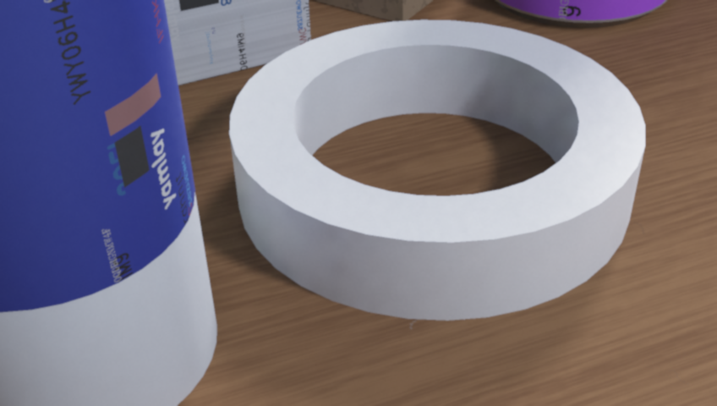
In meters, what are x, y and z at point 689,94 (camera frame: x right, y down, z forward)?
(0.107, -0.035, 0.291)

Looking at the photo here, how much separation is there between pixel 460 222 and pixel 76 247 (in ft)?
0.28

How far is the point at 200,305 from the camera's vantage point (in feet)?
0.63

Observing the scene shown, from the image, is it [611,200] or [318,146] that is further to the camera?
[318,146]

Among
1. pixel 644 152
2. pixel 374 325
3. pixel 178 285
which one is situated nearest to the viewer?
pixel 178 285

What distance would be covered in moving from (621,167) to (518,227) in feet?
0.12

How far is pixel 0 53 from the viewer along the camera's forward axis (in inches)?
5.16

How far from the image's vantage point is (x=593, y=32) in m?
0.33

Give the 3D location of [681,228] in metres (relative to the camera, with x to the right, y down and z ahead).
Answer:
(0.085, 0.007, 0.236)

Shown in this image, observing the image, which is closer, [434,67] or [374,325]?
[374,325]

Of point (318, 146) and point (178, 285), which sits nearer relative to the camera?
point (178, 285)

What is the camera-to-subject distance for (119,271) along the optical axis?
0.536ft

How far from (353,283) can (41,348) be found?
0.07 metres

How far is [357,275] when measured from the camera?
0.21 meters

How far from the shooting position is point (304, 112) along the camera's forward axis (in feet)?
0.84

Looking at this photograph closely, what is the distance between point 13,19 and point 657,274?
6.36 inches

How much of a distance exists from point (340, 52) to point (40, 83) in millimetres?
141

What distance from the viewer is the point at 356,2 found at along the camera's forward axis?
340 mm

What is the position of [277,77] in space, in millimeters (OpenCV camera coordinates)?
(-23, -36, 256)

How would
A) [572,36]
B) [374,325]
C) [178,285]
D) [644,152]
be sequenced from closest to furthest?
[178,285] < [374,325] < [644,152] < [572,36]

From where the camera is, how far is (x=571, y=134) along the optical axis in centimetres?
24.5

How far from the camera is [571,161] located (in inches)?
8.66

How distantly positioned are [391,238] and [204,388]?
0.173ft
